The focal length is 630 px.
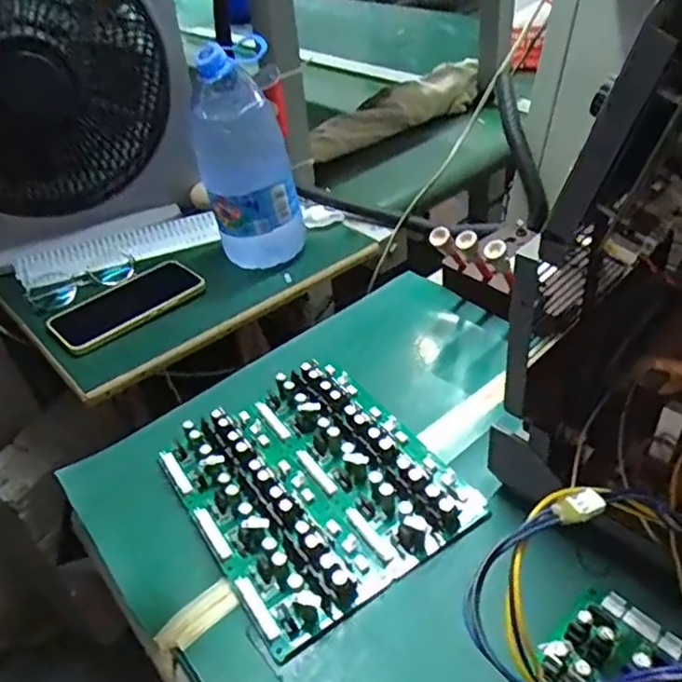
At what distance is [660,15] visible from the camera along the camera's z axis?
9.94 inches

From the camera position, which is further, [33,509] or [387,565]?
[33,509]

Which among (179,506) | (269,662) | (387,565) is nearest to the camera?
(269,662)

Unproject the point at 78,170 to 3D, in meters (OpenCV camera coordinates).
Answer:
(-0.359, -0.233, 0.868)

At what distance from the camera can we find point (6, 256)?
784 mm

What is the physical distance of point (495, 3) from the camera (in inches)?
41.51

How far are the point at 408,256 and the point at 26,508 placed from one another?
2.220 ft

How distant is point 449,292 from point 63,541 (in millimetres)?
730

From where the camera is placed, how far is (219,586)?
0.426m

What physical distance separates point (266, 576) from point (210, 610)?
44mm

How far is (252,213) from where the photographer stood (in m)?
0.713

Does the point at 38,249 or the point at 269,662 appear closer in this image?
the point at 269,662

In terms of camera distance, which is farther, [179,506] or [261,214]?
[261,214]

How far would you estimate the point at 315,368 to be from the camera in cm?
55.5

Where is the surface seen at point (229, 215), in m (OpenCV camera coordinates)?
(-0.126, -0.142, 0.720)

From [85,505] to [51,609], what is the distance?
87.2cm

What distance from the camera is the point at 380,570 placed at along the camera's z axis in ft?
1.373

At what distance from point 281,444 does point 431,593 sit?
0.172 m

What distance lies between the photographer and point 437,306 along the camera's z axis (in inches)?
24.99

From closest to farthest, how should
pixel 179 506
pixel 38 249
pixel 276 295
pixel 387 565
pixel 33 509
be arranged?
pixel 387 565, pixel 179 506, pixel 276 295, pixel 38 249, pixel 33 509

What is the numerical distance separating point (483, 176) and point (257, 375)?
1.889ft

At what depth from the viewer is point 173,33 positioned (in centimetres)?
81.6

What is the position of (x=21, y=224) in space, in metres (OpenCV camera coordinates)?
(-0.429, -0.157, 0.852)
